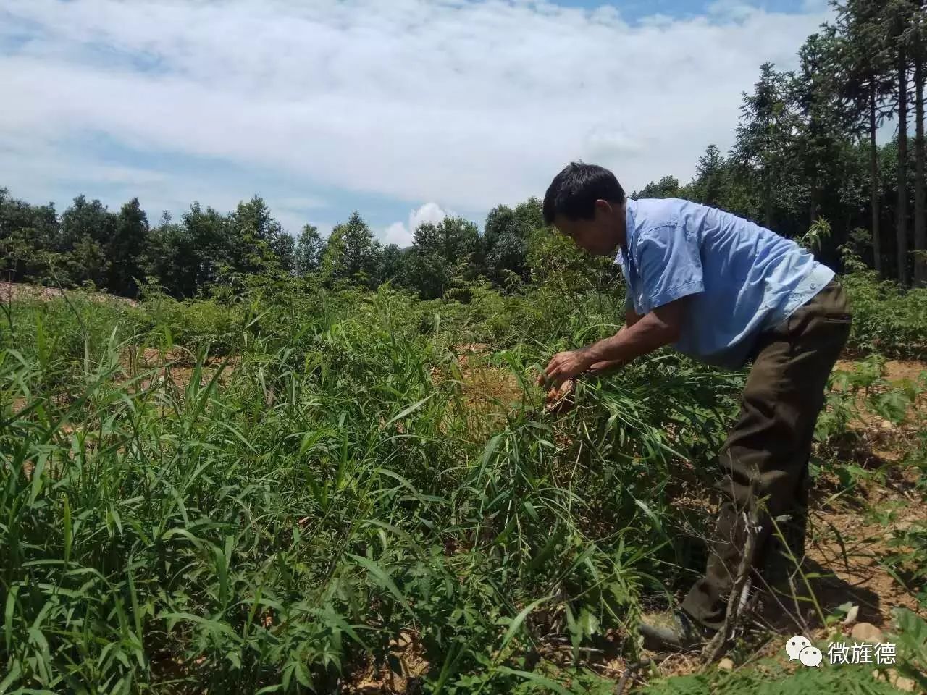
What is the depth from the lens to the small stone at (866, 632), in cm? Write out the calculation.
Edges: (850, 630), (883, 636)
Physical size parallel to the image plane ≈ 9.5 cm
Apparent size = sqrt((883 - 850)^2 + (636 - 630)^2) = 34 px
Focal length ≈ 690 px
Distance from the camera = focal length * physical size / apparent size = 690 * 9.5 / 34 = 192.8 cm
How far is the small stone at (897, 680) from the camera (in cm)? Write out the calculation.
Edges: (875, 669), (916, 691)
Physical size parallel to the image plane ≈ 11.3 cm
Apparent size = sqrt((916 - 875)^2 + (691 - 669)^2) = 47 px
Distance from the camera = focal length * physical size / apparent size = 690 * 11.3 / 47 = 165.9 cm
